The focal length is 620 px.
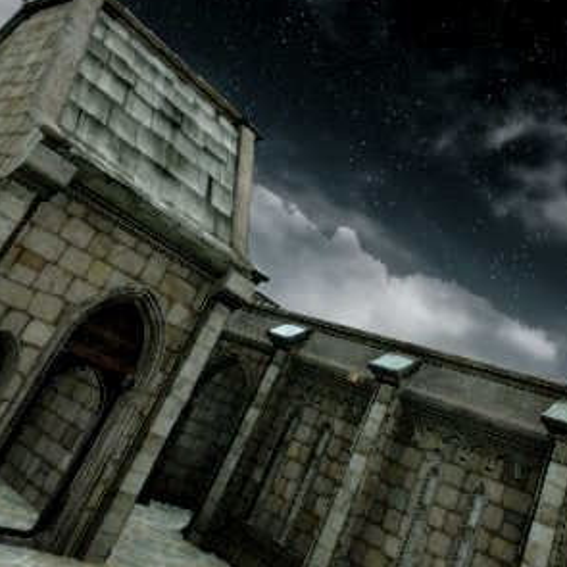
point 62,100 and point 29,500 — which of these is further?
point 29,500

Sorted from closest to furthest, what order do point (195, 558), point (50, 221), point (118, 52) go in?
1. point (50, 221)
2. point (118, 52)
3. point (195, 558)

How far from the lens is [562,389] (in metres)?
10.3

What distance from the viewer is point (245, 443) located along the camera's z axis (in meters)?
14.3

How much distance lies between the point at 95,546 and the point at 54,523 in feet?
2.30

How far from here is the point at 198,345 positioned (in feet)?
35.8

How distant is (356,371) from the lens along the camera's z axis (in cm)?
1334

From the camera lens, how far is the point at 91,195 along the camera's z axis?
30.2ft

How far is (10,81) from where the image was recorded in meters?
10.8

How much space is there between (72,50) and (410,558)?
1020cm

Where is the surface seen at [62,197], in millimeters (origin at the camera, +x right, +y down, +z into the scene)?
(-3007, -1282, 9116)

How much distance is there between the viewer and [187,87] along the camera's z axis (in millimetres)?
12497

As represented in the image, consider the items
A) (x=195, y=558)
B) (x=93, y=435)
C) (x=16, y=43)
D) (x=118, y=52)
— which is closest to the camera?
(x=93, y=435)

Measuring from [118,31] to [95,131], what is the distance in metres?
2.63

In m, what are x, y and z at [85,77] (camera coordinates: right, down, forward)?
(-3.11, -3.37, 10.16)

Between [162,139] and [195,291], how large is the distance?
2.80 meters

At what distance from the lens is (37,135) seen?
8.52 metres

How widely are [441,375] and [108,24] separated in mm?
9075

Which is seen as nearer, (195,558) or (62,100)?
(62,100)

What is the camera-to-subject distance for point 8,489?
12.5 m

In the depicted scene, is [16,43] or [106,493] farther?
[16,43]

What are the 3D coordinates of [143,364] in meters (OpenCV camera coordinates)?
(-2.13, 1.20, 10.57)

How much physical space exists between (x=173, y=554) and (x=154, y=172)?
7.16 m
